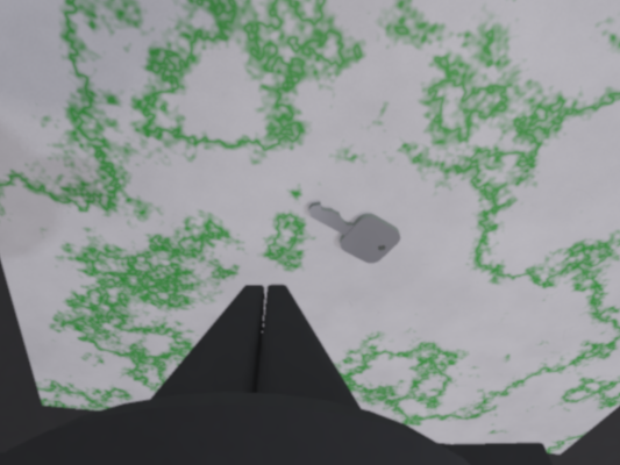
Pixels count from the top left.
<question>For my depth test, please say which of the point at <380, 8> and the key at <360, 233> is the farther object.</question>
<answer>The key at <360, 233>.</answer>
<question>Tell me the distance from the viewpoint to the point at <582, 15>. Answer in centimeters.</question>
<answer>16.5cm.</answer>
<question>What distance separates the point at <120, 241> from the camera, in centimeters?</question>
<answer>23.3cm.</answer>
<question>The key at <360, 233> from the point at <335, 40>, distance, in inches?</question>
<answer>3.7in.</answer>
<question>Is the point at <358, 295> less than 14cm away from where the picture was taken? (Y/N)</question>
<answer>N.</answer>
